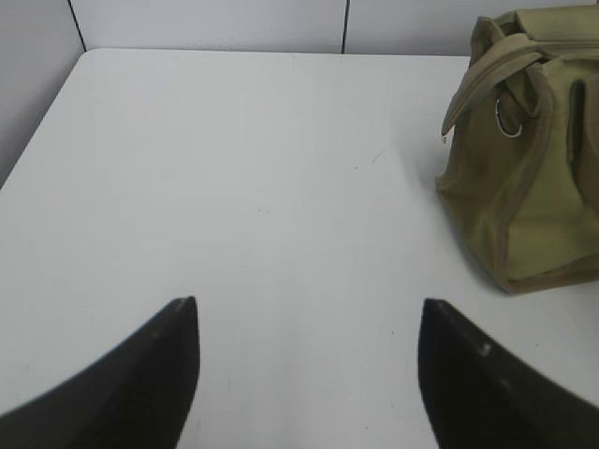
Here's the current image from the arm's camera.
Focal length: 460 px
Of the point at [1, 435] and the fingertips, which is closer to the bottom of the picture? the point at [1, 435]
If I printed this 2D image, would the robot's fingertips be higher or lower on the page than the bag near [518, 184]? lower
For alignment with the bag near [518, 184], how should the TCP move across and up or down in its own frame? right 16.5cm, then down 3.8cm
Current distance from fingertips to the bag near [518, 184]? 29.4cm
